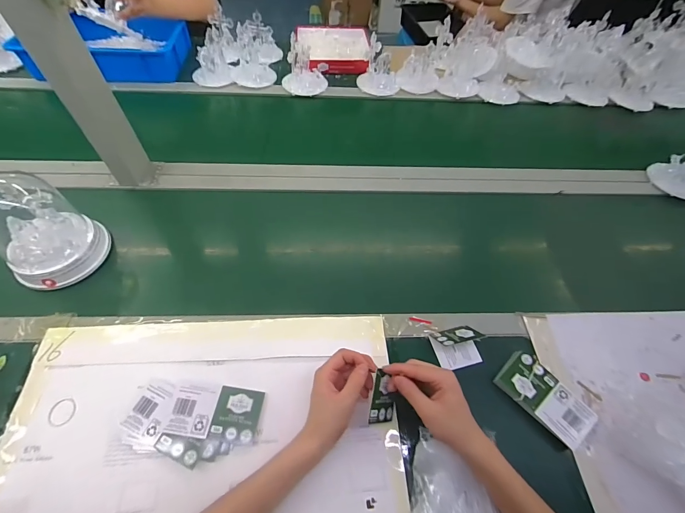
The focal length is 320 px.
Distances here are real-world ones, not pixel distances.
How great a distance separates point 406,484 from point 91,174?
2.876 feet

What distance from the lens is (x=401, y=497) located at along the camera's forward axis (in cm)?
42.1

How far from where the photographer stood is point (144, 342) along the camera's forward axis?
51.4 cm

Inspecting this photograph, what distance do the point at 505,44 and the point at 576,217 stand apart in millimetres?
570

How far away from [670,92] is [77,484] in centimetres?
175.6

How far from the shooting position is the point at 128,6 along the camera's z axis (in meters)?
0.841

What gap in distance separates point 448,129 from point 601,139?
1.672 feet

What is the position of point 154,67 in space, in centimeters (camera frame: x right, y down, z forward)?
(-52.5, -52.8, 90.7)

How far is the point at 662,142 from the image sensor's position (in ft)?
3.053

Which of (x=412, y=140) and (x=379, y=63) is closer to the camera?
(x=379, y=63)

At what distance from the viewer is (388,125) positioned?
1.070 m

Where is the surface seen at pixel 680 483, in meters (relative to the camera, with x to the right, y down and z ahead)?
(0.437, 0.293, 0.420)

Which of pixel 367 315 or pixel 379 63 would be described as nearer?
pixel 367 315

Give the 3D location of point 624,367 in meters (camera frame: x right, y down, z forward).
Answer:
(0.459, 0.180, 0.528)

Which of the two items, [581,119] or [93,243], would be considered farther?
[581,119]

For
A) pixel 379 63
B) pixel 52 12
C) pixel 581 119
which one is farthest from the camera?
pixel 581 119

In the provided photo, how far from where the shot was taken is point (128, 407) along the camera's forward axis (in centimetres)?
45.5

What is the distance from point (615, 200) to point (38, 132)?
6.354 ft

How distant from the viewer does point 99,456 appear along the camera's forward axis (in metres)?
0.432

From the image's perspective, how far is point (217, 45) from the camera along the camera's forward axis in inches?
36.19

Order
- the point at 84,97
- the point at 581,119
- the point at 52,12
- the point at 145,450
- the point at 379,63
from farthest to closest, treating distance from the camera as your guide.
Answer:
the point at 581,119 → the point at 379,63 → the point at 84,97 → the point at 52,12 → the point at 145,450

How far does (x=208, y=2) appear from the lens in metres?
0.977

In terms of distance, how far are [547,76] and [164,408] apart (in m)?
1.235
